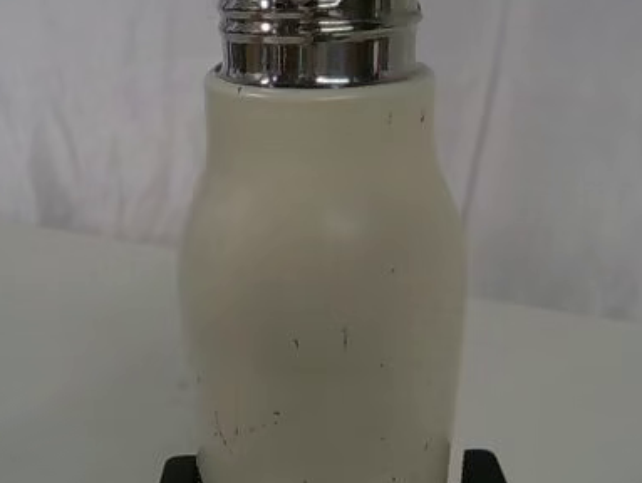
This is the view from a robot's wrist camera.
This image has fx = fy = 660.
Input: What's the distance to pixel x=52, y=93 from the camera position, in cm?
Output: 62.1 cm from the camera.
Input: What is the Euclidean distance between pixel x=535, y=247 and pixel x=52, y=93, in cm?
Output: It comes to 45.7 cm.
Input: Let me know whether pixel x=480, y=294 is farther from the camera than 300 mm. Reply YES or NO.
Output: YES
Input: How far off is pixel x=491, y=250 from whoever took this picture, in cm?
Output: 52.1 cm, roughly.
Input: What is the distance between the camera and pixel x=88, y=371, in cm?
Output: The depth is 40.5 cm.
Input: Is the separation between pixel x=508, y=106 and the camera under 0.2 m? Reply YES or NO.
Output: NO
